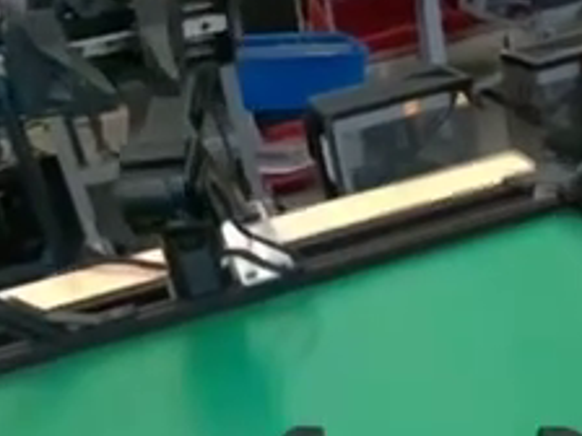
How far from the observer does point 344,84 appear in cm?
291.4

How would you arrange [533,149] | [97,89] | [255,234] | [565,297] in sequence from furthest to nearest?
[533,149], [255,234], [565,297], [97,89]

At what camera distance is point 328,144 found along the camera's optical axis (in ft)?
7.73

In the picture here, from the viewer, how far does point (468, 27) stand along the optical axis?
3621 mm

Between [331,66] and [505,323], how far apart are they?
7.569 feet

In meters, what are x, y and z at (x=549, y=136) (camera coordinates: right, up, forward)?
(0.782, 0.243, 2.520)

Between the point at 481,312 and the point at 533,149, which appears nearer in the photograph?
the point at 481,312

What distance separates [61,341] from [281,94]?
2.19m

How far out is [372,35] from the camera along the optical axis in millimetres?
3662

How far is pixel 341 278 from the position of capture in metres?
0.78

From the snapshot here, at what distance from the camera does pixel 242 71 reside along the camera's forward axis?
2.84 meters

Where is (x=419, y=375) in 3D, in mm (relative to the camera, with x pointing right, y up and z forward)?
(96, -117, 611)

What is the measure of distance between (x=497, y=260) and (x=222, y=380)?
10.60 inches

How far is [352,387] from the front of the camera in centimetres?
61.6

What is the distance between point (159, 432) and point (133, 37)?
11.07 inches

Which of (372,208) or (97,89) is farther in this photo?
(372,208)

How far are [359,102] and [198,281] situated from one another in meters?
1.70

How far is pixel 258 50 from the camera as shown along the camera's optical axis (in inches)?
116.16

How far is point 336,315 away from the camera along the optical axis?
0.72 metres

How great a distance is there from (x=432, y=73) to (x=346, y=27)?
3.617 ft

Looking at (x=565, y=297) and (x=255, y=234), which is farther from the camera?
(x=255, y=234)

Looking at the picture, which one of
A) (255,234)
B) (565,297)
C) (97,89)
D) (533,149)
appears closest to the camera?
(97,89)

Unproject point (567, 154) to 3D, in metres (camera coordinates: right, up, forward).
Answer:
(0.839, 0.190, 2.518)
